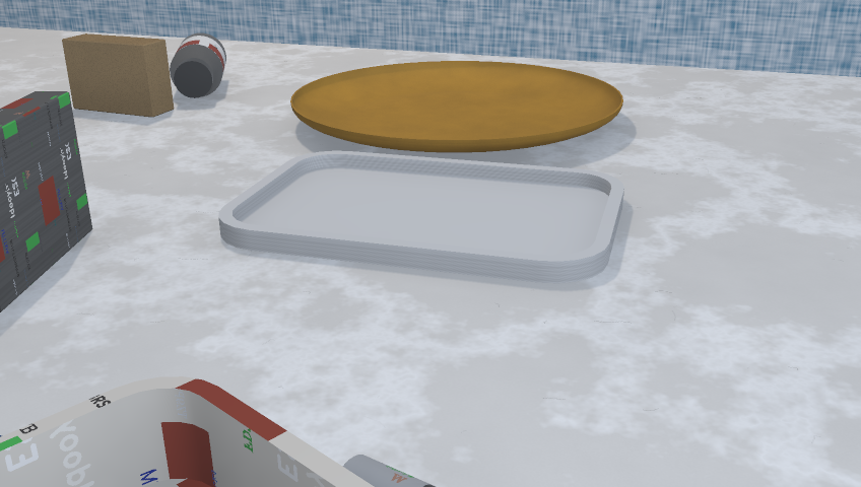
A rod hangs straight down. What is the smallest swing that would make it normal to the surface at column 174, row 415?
90 degrees
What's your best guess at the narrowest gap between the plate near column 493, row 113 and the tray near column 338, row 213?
0.3 inches
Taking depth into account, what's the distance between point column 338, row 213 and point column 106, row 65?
12.2 inches
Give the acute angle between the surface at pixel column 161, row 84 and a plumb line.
0 degrees
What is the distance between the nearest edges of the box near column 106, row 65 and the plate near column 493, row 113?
4.2 inches
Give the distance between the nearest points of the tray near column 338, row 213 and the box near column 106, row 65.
7.6 inches
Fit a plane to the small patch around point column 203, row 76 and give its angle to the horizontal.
90 degrees
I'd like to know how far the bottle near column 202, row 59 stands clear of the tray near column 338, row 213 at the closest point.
7.8 inches
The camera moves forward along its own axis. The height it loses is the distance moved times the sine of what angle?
23 degrees
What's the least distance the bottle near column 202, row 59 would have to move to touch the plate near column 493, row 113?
3.2 inches
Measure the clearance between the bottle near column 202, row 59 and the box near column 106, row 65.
0.3 inches
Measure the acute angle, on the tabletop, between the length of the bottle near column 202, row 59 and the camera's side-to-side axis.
81 degrees
